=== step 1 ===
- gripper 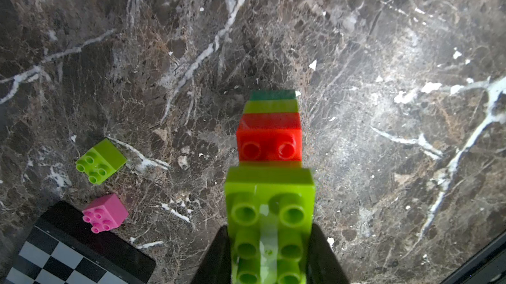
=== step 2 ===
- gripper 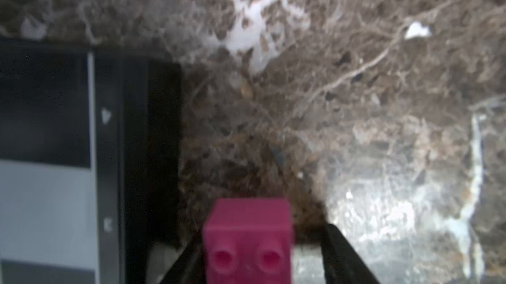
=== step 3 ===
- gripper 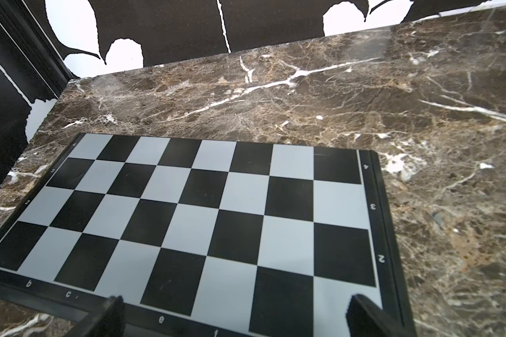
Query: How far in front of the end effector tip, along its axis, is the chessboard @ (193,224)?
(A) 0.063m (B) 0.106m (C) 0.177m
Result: (A) 0.063m
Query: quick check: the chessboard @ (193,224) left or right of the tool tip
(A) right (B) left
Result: (B) left
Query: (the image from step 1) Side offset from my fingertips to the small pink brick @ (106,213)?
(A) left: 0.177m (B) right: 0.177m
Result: (A) left: 0.177m
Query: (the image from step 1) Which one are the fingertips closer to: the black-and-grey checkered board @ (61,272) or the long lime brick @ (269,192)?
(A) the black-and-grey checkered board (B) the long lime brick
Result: (B) the long lime brick
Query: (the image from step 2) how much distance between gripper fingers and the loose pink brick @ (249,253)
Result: 0.018m
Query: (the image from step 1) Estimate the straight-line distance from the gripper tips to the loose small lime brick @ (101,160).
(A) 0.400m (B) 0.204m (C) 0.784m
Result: (B) 0.204m
